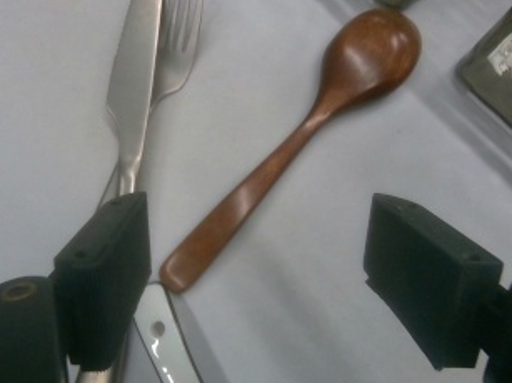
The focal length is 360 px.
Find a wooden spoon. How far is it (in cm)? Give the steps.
Position in the image: (371, 57)
Opposite edges: (162, 265), (408, 19)
Size in the image = √((408 − 162)² + (265 − 19)²) = 348 px
True size ≈ 16.9 cm
Depth = focal length × true size ÷ size in the image = 360 × 16.9 ÷ 348 = 17.5 cm
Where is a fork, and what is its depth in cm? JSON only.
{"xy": [179, 29], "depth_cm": 18.8}
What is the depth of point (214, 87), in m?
0.186
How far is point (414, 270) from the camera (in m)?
0.077
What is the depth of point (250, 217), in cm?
16.8
